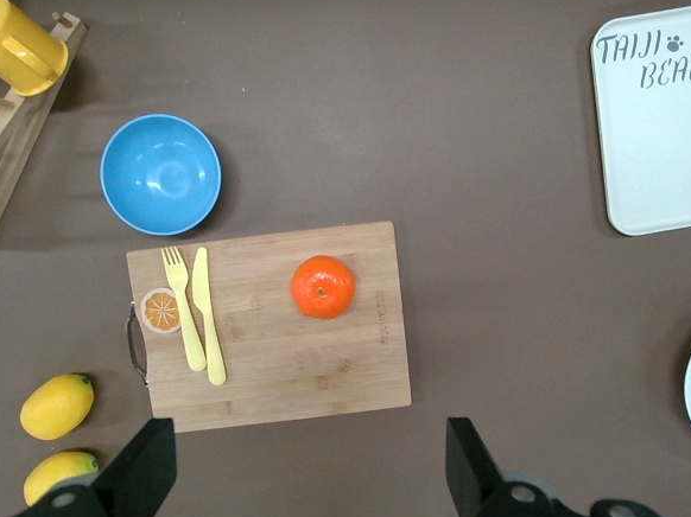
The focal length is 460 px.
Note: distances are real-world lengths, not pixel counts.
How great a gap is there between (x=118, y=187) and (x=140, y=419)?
0.300 metres

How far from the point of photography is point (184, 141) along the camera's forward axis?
1.783 ft

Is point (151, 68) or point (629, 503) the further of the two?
point (151, 68)

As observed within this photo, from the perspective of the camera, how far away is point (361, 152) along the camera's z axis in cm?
57.0

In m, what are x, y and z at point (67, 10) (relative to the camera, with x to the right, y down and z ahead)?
(-0.335, -0.300, 0.543)

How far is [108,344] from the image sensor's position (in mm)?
585

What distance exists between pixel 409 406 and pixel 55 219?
50.9 cm

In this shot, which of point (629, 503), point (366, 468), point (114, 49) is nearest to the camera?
point (629, 503)

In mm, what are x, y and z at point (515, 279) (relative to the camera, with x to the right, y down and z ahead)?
(218, 27, 592)

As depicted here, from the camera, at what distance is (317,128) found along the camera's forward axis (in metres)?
0.566

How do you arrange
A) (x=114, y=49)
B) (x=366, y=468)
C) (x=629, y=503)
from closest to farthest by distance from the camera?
(x=629, y=503) → (x=114, y=49) → (x=366, y=468)

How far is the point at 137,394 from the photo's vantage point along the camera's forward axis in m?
0.592

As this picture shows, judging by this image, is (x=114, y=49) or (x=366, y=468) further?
(x=366, y=468)

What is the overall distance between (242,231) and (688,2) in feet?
2.021

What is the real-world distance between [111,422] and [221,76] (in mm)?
466

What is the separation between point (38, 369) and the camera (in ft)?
1.923

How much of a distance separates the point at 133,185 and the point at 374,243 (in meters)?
0.298

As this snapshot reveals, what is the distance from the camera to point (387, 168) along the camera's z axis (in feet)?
1.880

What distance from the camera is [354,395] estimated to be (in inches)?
23.09

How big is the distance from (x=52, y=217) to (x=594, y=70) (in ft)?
2.287

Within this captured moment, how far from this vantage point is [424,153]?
1.878 ft

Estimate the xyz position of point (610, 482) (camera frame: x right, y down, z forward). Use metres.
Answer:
(0.359, 0.303, 0.624)
